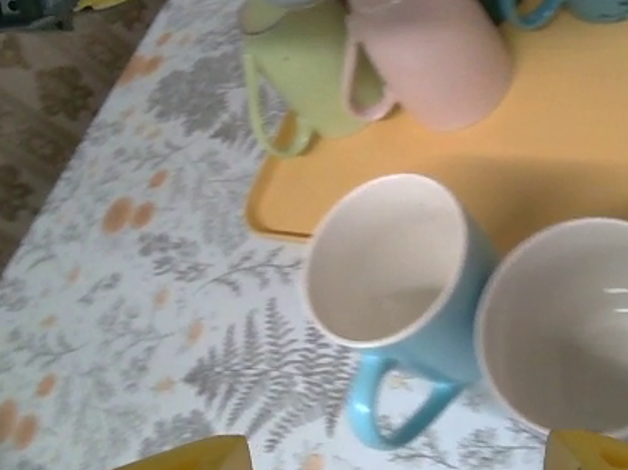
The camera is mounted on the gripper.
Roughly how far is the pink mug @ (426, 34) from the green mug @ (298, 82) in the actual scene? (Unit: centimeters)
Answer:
~10.8cm
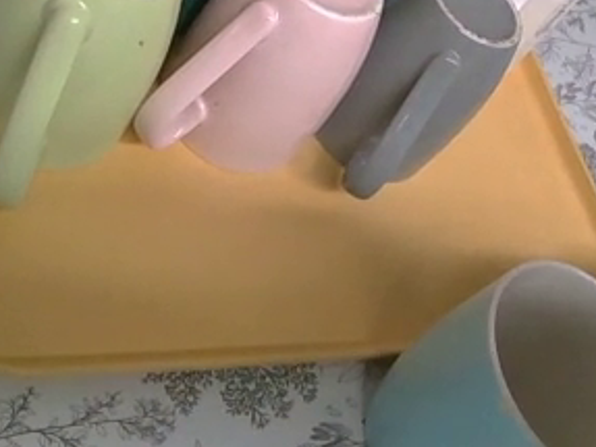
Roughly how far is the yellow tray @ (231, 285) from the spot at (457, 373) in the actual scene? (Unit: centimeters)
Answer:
~11.2cm
